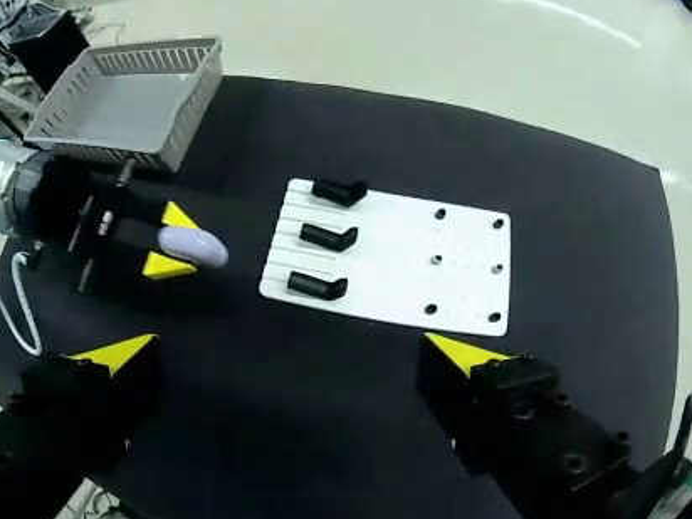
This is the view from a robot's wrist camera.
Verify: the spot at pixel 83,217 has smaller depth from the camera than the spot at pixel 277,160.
Yes.
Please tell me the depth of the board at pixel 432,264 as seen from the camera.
41.7 centimetres.
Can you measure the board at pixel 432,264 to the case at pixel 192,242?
27.6 centimetres.
